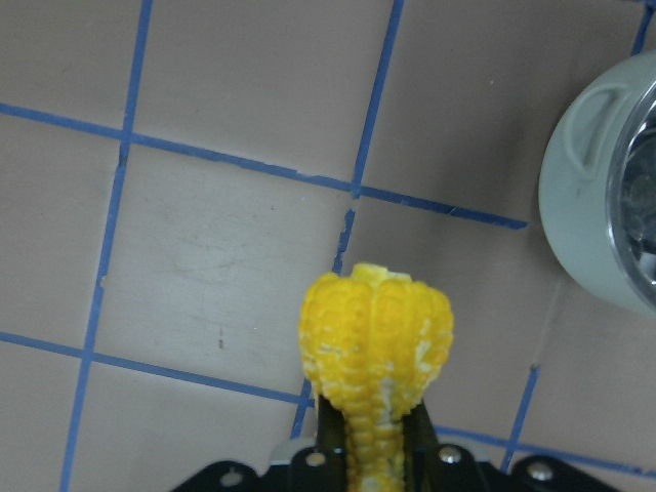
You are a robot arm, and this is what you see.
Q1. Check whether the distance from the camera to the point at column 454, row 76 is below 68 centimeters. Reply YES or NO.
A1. YES

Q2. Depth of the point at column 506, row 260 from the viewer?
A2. 50.1 centimeters

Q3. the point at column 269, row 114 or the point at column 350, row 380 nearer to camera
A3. the point at column 350, row 380

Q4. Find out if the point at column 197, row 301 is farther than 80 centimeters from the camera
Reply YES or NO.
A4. NO

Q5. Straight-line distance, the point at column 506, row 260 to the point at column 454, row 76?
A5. 19.7 centimeters

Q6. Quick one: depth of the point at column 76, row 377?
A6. 51.7 centimeters

